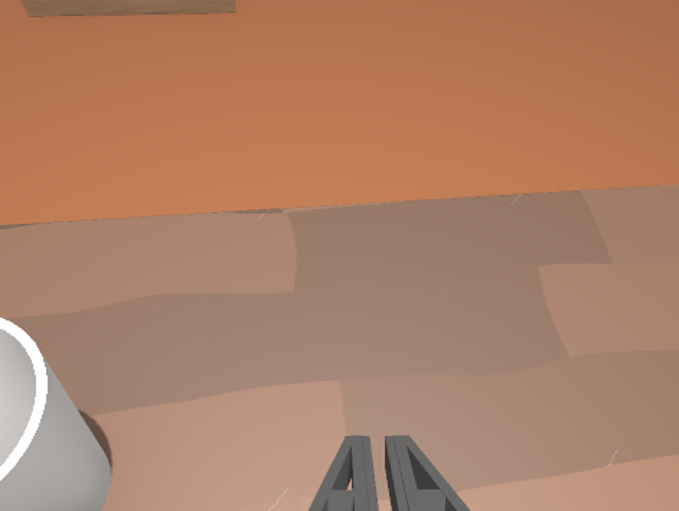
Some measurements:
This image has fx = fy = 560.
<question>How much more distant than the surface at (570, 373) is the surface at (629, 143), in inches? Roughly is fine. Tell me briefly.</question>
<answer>The gap is 53 in.</answer>
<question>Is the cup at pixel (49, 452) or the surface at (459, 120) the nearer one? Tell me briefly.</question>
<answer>The cup at pixel (49, 452), I think.</answer>
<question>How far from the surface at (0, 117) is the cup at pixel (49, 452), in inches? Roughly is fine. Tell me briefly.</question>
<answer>About 67 in, straight-line.</answer>
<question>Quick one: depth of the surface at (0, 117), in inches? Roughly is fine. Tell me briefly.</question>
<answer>The camera is 62 in from the surface at (0, 117).</answer>
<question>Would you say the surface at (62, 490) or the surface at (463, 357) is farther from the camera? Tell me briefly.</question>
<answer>Probably the surface at (463, 357).</answer>
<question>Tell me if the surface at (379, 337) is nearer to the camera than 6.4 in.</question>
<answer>No.</answer>
